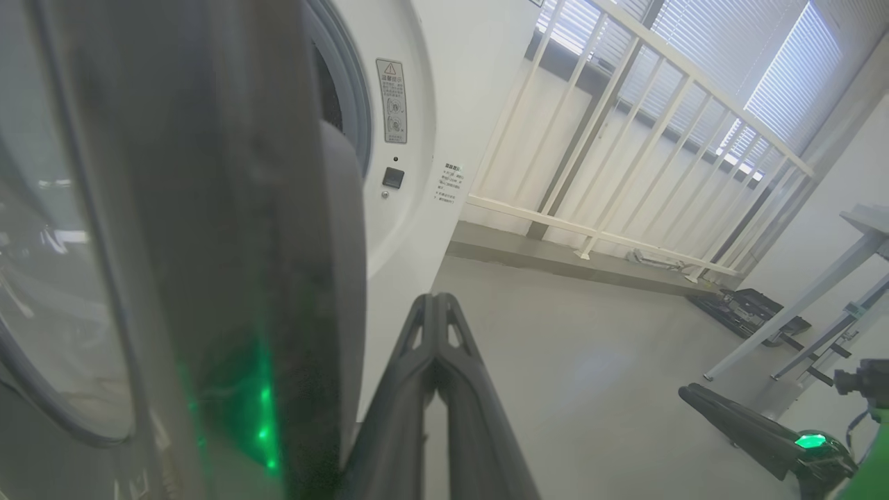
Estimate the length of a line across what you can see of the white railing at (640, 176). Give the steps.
Actual span ~ 75.1 cm
Edges: (608, 241), (696, 66)
Span in the image = sqrt((696 - 608)**2 + (241 - 66)**2) = 196 px
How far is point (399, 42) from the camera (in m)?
0.34
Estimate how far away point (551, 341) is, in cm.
106.7
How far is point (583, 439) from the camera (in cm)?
75.7
